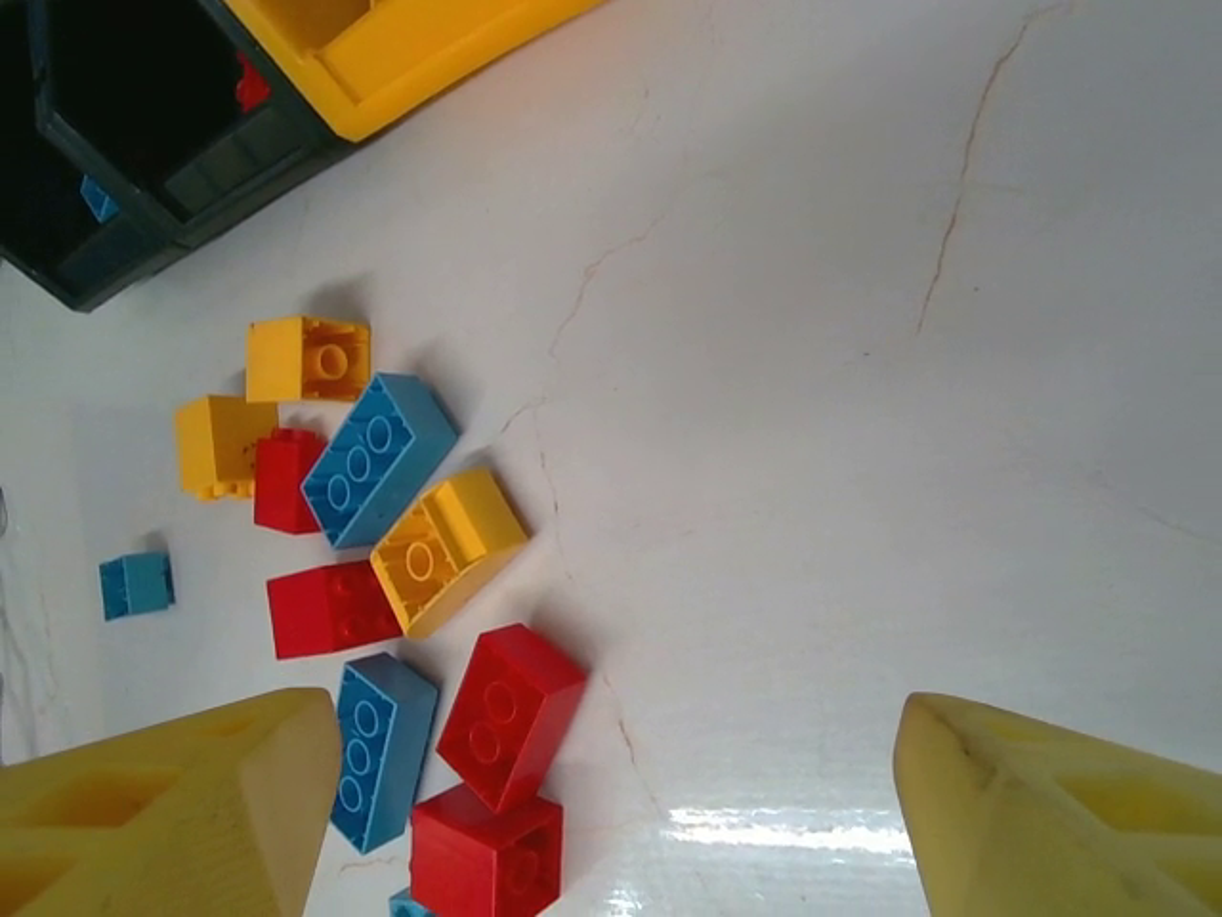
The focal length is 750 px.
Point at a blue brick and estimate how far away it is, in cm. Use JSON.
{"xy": [396, 434], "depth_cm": 26.1}
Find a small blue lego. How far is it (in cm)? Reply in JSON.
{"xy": [138, 583], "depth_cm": 38.7}
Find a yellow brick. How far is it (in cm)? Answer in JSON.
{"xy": [461, 533], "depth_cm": 24.4}
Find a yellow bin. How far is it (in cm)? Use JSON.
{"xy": [367, 58], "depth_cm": 23.7}
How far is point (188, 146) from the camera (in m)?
0.327
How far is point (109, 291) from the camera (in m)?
0.377
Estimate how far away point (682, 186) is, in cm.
21.7
